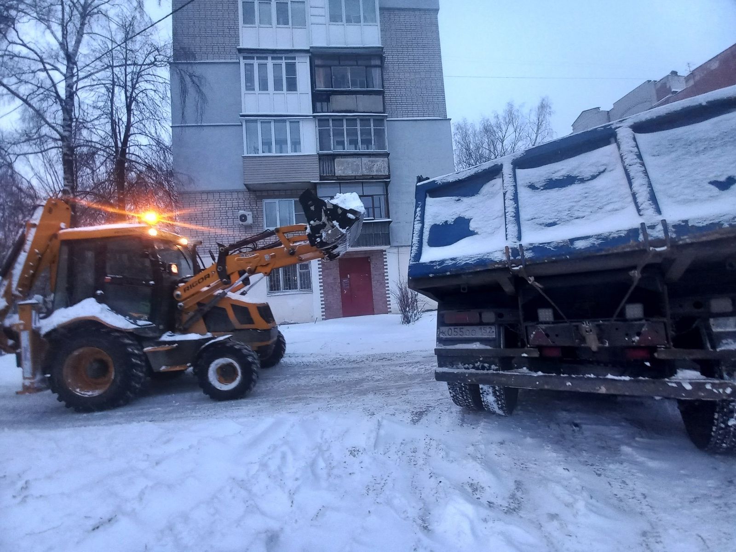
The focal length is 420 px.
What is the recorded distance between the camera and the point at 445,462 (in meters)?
3.28

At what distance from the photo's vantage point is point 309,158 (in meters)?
19.7

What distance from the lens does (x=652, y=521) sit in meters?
2.53

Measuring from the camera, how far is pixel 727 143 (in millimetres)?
2969

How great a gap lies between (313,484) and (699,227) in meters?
3.13

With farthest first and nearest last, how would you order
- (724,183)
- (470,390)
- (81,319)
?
(81,319), (470,390), (724,183)

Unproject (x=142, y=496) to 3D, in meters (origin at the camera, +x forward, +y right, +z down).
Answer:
(2.83, -1.53, 1.49)

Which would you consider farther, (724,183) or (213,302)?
(213,302)

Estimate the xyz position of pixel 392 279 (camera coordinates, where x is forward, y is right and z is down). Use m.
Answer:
(20.98, 1.21, 0.20)

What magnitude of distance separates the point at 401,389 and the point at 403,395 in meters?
0.39

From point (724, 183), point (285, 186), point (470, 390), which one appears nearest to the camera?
point (724, 183)

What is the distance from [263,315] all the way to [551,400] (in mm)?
4226

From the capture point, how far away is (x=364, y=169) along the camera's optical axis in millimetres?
20078

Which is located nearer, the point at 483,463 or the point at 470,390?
the point at 483,463

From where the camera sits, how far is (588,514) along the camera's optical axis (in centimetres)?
258

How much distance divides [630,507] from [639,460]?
711 millimetres

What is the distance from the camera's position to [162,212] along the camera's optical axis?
14.4m

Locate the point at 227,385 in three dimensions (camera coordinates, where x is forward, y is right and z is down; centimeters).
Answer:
(558, -187, 146)

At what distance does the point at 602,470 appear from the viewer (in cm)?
314

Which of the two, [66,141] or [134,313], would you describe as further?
[66,141]

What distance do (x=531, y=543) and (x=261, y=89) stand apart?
2150 centimetres

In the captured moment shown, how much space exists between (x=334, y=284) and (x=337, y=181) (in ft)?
16.3

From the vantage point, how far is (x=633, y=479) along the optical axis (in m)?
3.00
